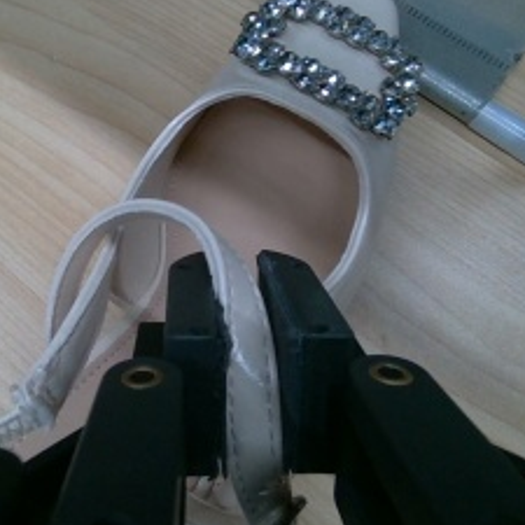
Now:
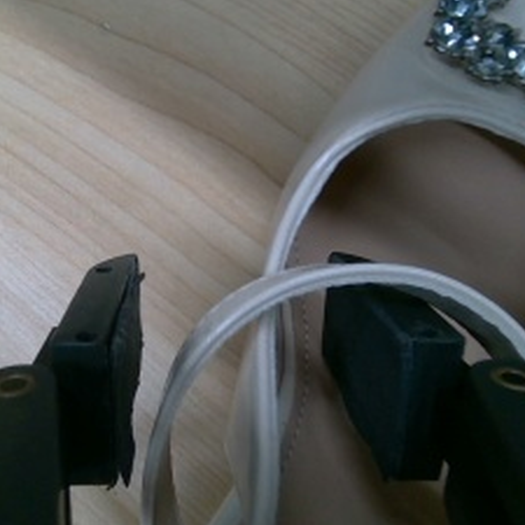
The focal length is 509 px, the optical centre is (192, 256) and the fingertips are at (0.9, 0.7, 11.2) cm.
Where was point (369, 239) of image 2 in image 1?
[214, 183]
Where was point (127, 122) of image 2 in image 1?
[65, 121]
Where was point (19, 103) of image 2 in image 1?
out of view
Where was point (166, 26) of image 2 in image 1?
[96, 59]
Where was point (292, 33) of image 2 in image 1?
[181, 64]
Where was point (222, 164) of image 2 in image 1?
[131, 149]
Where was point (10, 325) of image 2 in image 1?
out of view
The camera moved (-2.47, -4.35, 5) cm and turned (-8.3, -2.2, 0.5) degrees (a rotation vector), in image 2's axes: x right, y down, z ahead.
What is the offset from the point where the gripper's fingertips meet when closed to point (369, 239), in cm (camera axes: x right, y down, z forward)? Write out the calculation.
Match in image 1: (214, 183)
Lens distortion: small
Without the rotation = (214, 183) rotated by (8.3, 2.2, -0.5) degrees = (234, 105)
Parallax in x = 234 - 369 = -135 px
Pixels from centre = 234 - 192 = 42 px
Depth = (focal length * move right - pixels from centre * move ahead) / parallax = (509 * (-2.47) - 42 * 5) / (-135) = (-1257.23 - 210) / (-135) = -1467.23 / (-135) = 10.9 cm
Right of the camera = (x - centre x) * depth / focal length = (369 - 192) * 10.9 / 509 = 3.8 cm
Down from the camera = (y - centre y) * depth / focal length = (239 - 256) * 10.9 / 509 = -0.4 cm
Offset = (right, down, depth) - fingertips = (3.8, -0.4, 10.9) - (0.9, 0.7, 11.2) = (2.9, -1.1, -0.3) cm
If I closed now, would that point be between the fingertips? maybe
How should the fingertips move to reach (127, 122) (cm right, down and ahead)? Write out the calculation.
Match in image 1: (65, 121)
Lens distortion: small
Without the rotation = (65, 121) rotated by (8.3, 2.2, -0.5) degrees = (78, 41)
Parallax in y = 41 - 122 = -81 px
Pixels from centre = 41 - 256 = -215 px
Depth = (focal length * move down - pixels from centre * move ahead) / parallax = (509 * (-4.35) - (-215) * 5) / (-81) = (-2214.15 - (-1075)) / (-81) = -1139.15 / (-81) = 14.1 cm
Right of the camera = (x - centre x) * depth / focal length = (127 - 192) * 14.1 / 509 = -1.8 cm
Down from the camera = (y - centre y) * depth / focal length = (122 - 256) * 14.1 / 509 = -3.7 cm
Offset = (right, down, depth) - fingertips = (-1.8, -3.7, 14.1) - (0.9, 0.7, 11.2) = (-2.7, -4.4, 2.9) cm
If I closed now, would that point be between the fingertips? no
